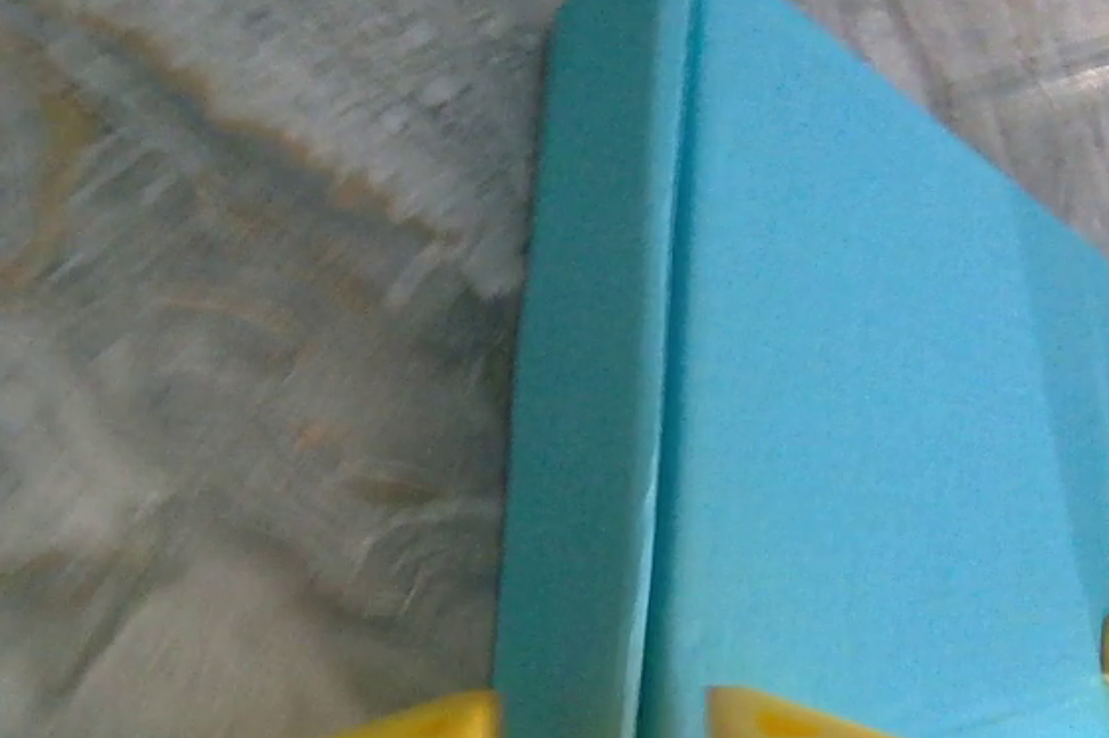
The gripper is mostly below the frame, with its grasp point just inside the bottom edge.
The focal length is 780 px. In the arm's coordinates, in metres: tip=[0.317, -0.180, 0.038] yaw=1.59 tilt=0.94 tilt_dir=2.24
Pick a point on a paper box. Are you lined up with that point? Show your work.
Paper box: pixel (875, 479)
Going straight down, the gripper lands at: (594, 731)
Error right in the image ≈ 0.061 m
Error up in the image ≈ 0.031 m
Image right, in the arm's axes = (cos(yaw), sin(yaw)) = (cos(1.59), sin(1.59)) = (-0.019, 1.000)
Image up, in the arm's axes = (-sin(yaw), cos(yaw)) = (-1.000, -0.019)
Move = error right * image right + error up * image up = 0.061 * (-0.019, 1.000) + 0.031 * (-1.000, -0.019) = (-0.032, 0.060) m
New position = tip + move = (0.317, -0.180) + (-0.032, 0.060) = (0.285, -0.120) m
Distance to move = sqrt((-0.032)^2 + 0.060^2) = 0.068 m
Lined up (within 0.02 m)? 0.068 >= 0.02, so no
